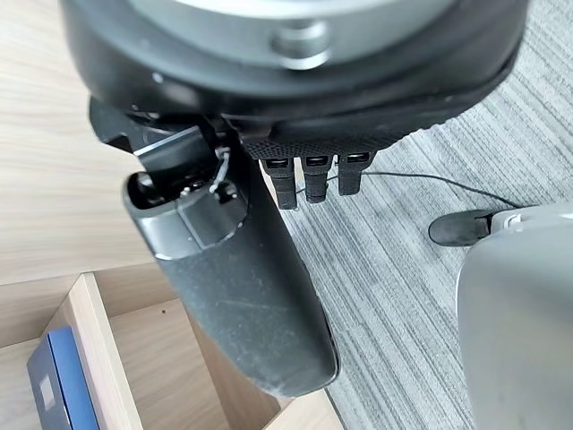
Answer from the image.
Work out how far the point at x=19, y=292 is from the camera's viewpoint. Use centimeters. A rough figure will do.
Roughly 43 centimeters.

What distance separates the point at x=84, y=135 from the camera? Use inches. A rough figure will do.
Somewhere near 12 inches.

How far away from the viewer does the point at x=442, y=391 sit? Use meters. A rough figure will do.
The camera is 0.58 meters from the point at x=442, y=391.

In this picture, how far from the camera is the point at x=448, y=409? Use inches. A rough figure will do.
Depth: 23 inches.

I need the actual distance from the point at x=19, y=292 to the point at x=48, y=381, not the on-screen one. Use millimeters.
Around 192 millimeters.

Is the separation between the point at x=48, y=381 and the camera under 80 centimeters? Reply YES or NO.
YES

